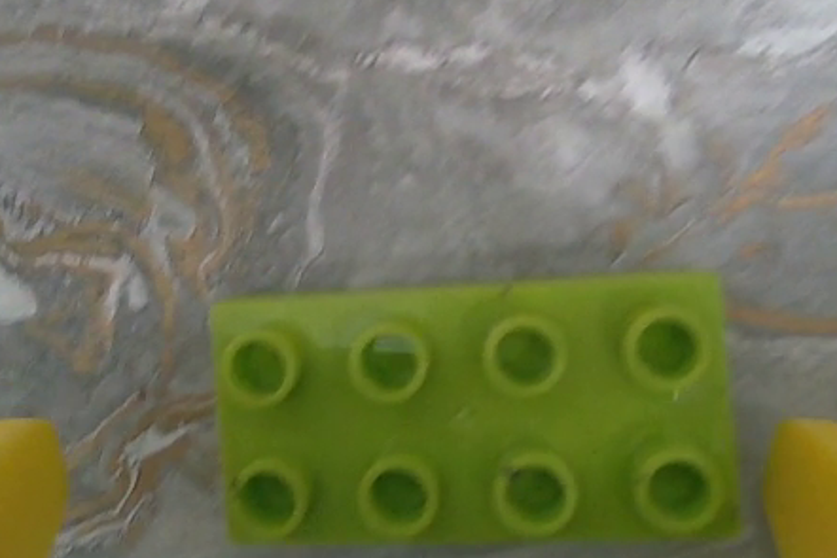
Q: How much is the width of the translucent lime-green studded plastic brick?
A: 3.2 cm
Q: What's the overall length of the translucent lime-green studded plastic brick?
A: 6.3 cm
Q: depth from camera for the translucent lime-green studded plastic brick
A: 9.0 cm
